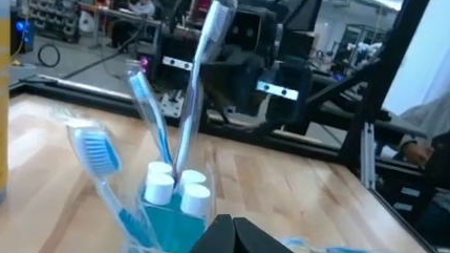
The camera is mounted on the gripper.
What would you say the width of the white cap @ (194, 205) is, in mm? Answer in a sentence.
The width of the white cap @ (194, 205) is 24 mm.
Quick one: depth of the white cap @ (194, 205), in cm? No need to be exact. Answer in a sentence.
In camera coordinates, the white cap @ (194, 205) has a depth of 29 cm.
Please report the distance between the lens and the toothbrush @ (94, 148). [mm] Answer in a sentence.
The estimated depth of the toothbrush @ (94, 148) from the camera is 171 mm.
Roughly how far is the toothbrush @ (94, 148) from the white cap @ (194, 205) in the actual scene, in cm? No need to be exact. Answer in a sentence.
The distance of the toothbrush @ (94, 148) from the white cap @ (194, 205) is about 13 cm.
